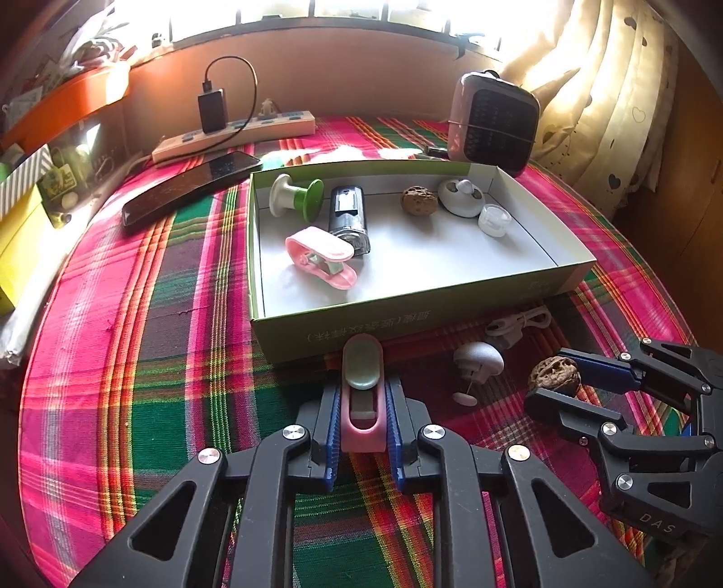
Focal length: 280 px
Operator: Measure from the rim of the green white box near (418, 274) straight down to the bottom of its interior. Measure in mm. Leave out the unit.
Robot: 36
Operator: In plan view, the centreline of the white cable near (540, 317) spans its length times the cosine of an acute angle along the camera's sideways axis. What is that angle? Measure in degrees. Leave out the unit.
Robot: 13
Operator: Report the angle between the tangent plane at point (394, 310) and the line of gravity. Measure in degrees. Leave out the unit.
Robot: 2
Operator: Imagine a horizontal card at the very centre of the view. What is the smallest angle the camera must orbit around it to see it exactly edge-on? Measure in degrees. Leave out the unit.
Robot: 49
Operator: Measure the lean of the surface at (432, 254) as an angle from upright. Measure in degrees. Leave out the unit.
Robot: 89
